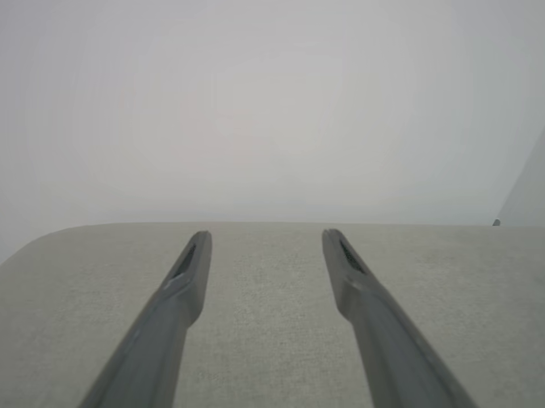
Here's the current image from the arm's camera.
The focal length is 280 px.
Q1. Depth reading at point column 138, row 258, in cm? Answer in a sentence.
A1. From the viewpoint of this photo, point column 138, row 258 is 34.8cm away.

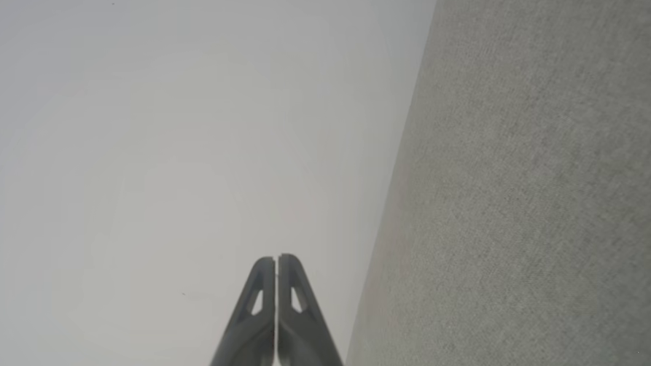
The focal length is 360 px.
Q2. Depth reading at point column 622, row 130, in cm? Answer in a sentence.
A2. From the viewpoint of this photo, point column 622, row 130 is 15.3cm away.

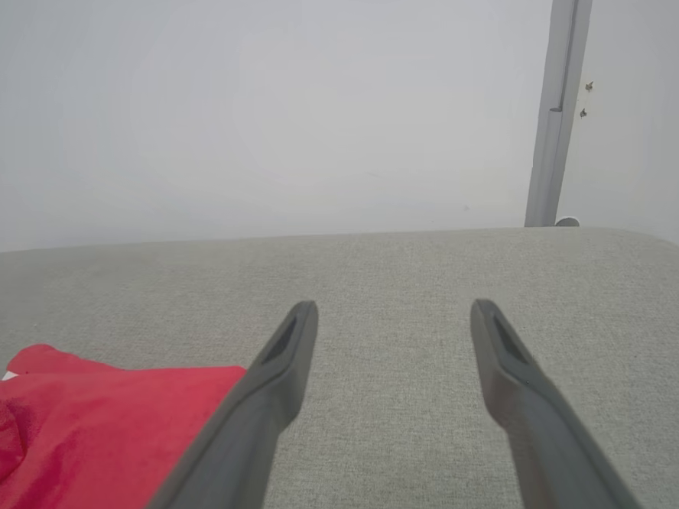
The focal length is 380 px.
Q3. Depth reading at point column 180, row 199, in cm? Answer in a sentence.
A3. From the viewpoint of this photo, point column 180, row 199 is 69.0cm away.

